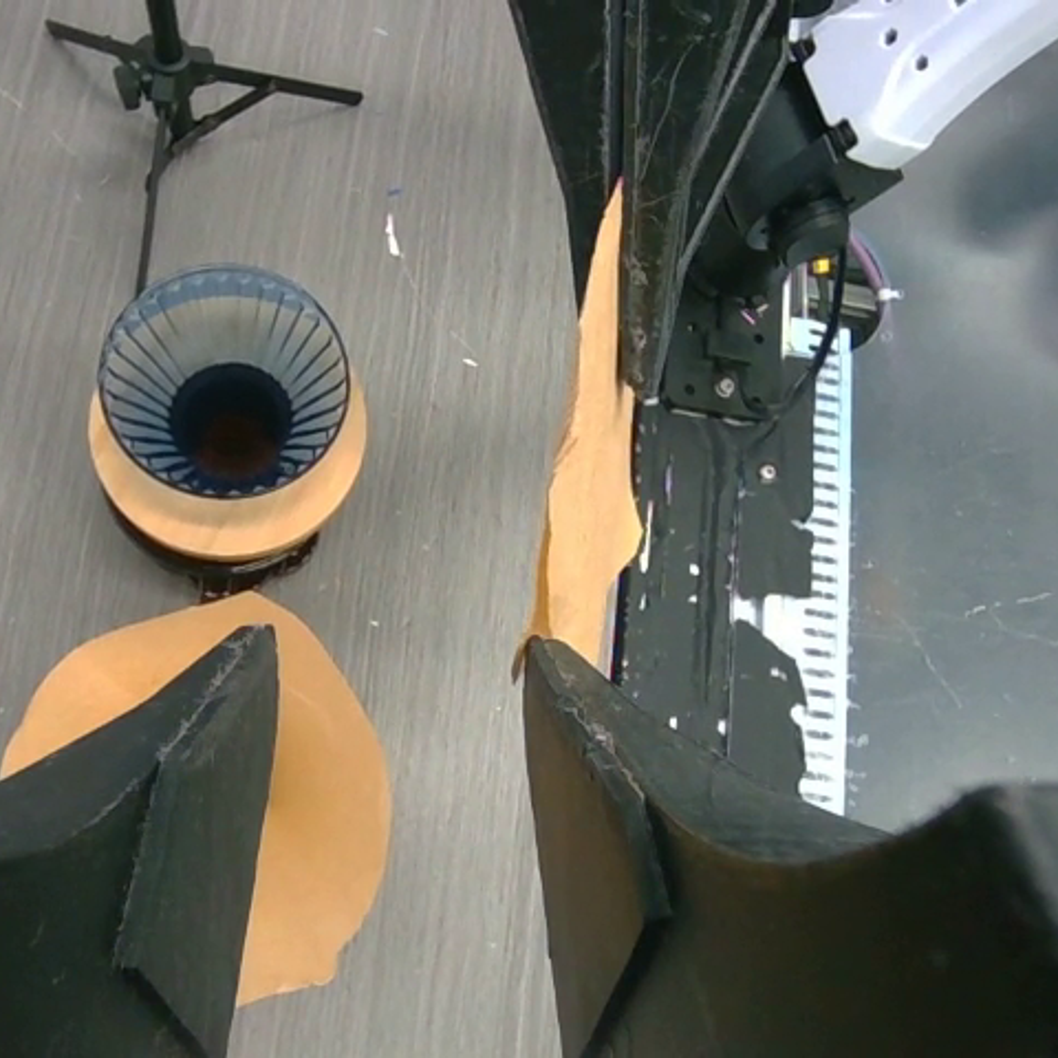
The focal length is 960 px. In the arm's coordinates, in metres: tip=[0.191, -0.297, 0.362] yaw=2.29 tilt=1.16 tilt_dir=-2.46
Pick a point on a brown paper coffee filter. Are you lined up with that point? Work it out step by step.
Brown paper coffee filter: at (331, 794)
Where the gripper would land if it went straight down: (359, 724)
Offset right in the picture ≈ -0.006 m
Offset up in the picture ≈ -0.020 m
Picture right, in the arm's axes = (cos(yaw), sin(yaw)) = (cos(2.29), sin(2.29)) = (-0.659, 0.752)
Picture up, in the arm's axes = (-sin(yaw), cos(yaw)) = (-0.752, -0.659)
Move = offset right · picture right + offset up · picture up = -0.006 · (-0.659, 0.752) + (-0.020) · (-0.752, -0.659) = (0.019, 0.009) m
Goal = tip + move = (0.191, -0.297) + (0.019, 0.009) = (0.210, -0.288) m
Distance to move = √(0.019² + 0.009²) = 0.021 m
Lined up (within 0.02 m)? 0.021 ≥ 0.02, so no
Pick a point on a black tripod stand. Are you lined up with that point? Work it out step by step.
Black tripod stand: at (162, 71)
Where the gripper would land if it went straight down: (359, 724)
Offset right in the picture ≈ -0.100 m
Offset up in the picture ≈ 0.337 m
Picture right, in the arm's axes = (cos(yaw), sin(yaw)) = (cos(2.29), sin(2.29)) = (-0.659, 0.752)
Picture up, in the arm's axes = (-sin(yaw), cos(yaw)) = (-0.752, -0.659)
Move = offset right · picture right + offset up · picture up = -0.100 · (-0.659, 0.752) + 0.337 · (-0.752, -0.659) = (-0.188, -0.297) m
Goal = tip + move = (0.191, -0.297) + (-0.188, -0.297) = (0.003, -0.594) m
Distance to move = √((-0.188)² + (-0.297)²) = 0.352 m
Lined up (within 0.02 m)? 0.352 ≥ 0.02, so no
